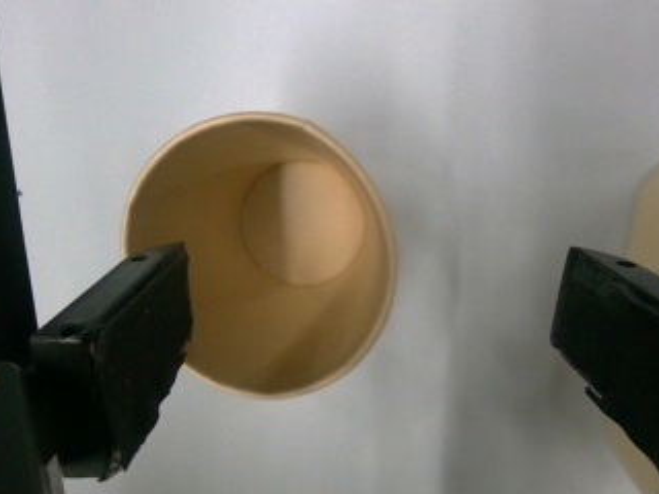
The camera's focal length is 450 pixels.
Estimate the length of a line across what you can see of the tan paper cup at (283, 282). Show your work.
Actual span ≈ 7.2 cm
Edges: (198, 126), (335, 377)
Span in pixels = √((335 − 198)² + (377 − 126)²) = 286 px
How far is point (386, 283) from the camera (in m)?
0.115
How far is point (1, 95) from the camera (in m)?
0.199
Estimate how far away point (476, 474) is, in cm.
20.7
